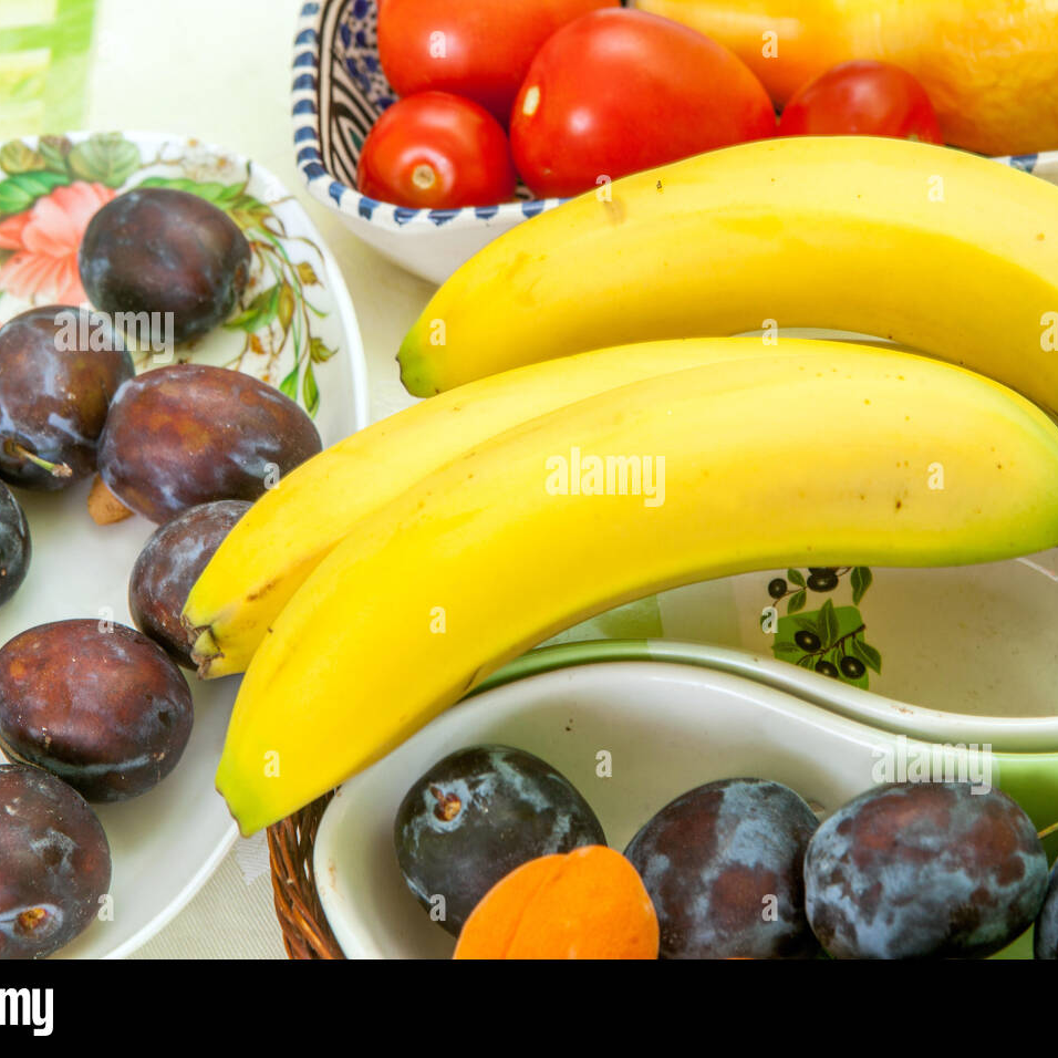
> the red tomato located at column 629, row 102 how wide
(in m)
0.043 meters.
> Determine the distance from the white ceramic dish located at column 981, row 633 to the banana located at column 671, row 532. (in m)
0.097 meters.
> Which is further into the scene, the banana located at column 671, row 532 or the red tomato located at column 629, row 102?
The red tomato.
